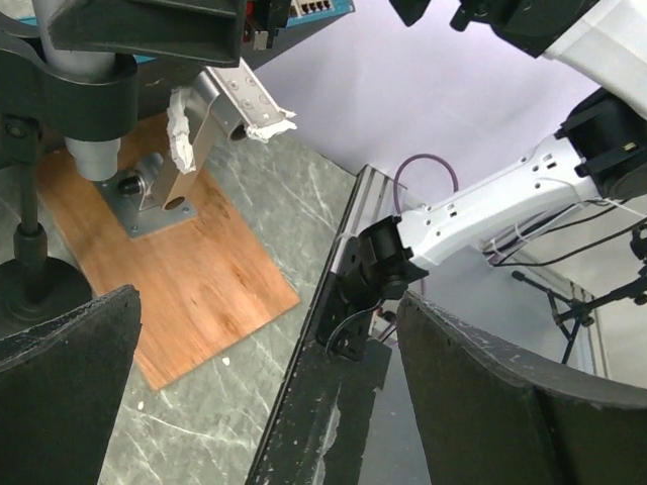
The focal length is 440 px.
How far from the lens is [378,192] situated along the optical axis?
81.1cm

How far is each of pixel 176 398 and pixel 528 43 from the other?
443mm

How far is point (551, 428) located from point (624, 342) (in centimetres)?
95.6

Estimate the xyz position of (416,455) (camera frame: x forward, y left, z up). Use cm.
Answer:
(55.7, -11.6, -26.8)

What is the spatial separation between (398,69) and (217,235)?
38.2 centimetres

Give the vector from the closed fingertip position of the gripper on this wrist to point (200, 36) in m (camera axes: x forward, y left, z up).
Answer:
(0.050, 0.038, 0.114)

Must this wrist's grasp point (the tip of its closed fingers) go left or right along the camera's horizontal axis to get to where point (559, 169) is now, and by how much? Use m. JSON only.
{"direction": "right", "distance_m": 0.246}

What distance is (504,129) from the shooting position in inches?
28.14

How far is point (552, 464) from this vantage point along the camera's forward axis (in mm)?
66

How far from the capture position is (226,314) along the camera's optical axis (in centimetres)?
52.3

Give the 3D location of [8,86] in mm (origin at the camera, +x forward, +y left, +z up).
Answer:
(211, 163, 81)

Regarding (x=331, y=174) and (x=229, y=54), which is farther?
(x=331, y=174)

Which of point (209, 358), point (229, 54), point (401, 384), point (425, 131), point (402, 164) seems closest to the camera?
point (229, 54)

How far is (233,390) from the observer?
49.1cm

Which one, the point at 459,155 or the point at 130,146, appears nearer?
the point at 130,146

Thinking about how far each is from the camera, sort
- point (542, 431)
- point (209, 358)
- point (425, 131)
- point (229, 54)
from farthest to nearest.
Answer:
point (425, 131) → point (209, 358) → point (229, 54) → point (542, 431)

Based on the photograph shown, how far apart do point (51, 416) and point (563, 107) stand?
29.36 inches

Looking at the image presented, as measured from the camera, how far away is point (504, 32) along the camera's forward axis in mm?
269

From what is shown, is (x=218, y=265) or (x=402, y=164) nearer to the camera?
(x=218, y=265)

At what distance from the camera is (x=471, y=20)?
25.1 cm

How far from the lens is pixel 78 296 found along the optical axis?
44.6cm

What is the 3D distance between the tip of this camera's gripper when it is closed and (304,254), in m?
0.503

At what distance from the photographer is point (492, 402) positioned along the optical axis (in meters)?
0.084

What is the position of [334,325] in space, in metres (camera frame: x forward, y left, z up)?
(0.593, -0.013, -0.113)

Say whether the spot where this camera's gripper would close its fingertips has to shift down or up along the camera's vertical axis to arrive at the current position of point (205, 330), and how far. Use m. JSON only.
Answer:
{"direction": "down", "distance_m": 0.085}

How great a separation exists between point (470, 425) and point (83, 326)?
3.59 inches

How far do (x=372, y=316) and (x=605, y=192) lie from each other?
1.050ft
